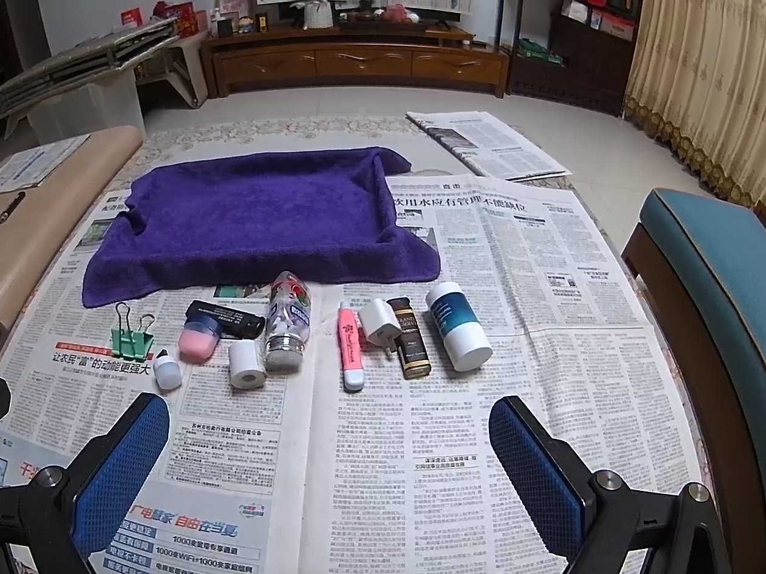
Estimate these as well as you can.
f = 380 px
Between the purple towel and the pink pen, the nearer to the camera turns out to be the pink pen.
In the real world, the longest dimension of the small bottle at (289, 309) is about nine centimetres.
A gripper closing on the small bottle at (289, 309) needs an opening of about four centimetres.
